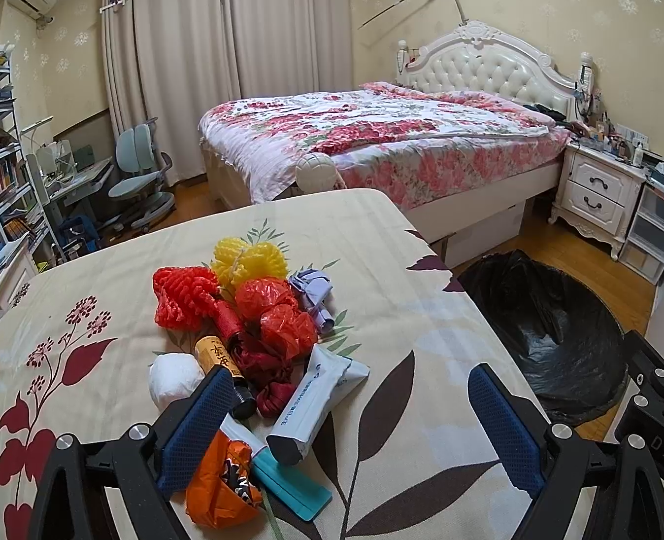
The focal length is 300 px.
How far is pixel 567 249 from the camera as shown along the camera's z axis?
1.329m

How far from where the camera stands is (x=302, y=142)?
0.730 m

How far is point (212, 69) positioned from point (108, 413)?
9.579ft

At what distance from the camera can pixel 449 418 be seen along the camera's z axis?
0.556 ft

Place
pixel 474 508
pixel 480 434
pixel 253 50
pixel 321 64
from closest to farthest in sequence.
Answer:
pixel 474 508
pixel 480 434
pixel 253 50
pixel 321 64

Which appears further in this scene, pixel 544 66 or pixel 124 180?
pixel 124 180

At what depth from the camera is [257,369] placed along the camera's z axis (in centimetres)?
18.7

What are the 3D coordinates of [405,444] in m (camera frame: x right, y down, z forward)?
(0.043, 0.106, 0.159)

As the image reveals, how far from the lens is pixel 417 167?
81.2cm

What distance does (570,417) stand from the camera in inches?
7.64

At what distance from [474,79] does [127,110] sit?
2.911 meters

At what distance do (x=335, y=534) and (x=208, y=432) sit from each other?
0.328 ft

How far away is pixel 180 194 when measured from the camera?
2.490 m

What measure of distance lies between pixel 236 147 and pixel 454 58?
2127mm

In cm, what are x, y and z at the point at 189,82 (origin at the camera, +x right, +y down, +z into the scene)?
(-129.7, -168.4, 212.5)

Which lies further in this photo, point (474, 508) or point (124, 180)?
point (124, 180)

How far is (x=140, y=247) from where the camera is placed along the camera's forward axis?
1.308ft

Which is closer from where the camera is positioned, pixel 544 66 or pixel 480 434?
pixel 480 434

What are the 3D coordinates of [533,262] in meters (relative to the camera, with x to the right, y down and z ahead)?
(0.300, -0.015, 0.384)

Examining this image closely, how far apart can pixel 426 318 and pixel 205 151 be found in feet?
6.924

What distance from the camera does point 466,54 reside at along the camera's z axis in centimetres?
183.3

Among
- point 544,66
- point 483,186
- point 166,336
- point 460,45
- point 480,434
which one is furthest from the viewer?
point 460,45

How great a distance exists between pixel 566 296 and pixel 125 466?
1.674 feet
